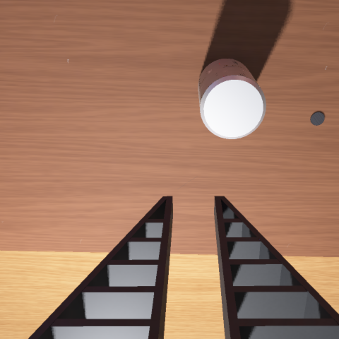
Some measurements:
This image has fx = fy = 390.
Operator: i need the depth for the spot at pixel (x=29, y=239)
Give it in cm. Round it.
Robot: 65 cm.
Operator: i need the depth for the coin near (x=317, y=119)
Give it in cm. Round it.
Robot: 54 cm.
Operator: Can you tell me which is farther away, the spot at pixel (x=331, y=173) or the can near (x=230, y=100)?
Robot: The spot at pixel (x=331, y=173).
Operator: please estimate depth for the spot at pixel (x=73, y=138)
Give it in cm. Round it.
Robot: 57 cm.
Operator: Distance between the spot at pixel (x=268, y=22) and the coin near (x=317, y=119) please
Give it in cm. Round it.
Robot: 15 cm.
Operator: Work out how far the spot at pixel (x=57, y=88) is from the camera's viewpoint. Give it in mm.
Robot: 542 mm.
